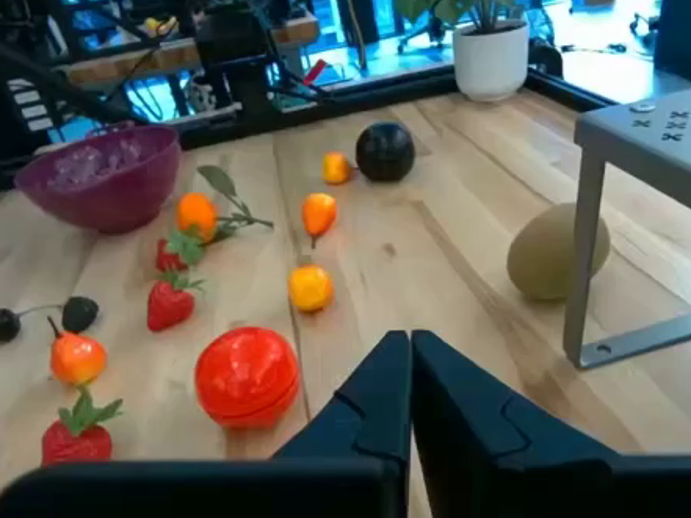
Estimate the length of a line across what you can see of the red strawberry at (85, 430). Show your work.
Physical size ≈ 2.9 cm
Edge pixels: (53, 424), (108, 435)
Apparent size = sqrt((108 - 53)^2 + (435 - 424)^2) = 56 px
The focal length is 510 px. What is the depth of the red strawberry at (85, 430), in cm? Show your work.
Distance from the camera = focal length * physical size / apparent size = 510 * 2.9 / 56 = 26.4 cm
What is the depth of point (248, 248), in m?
0.438
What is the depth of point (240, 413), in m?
0.251
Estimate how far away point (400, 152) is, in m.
0.485
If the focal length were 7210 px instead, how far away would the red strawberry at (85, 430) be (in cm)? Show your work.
Distance from the camera = focal length * physical size / apparent size = 7210 * 2.9 / 56 = 373.4 cm
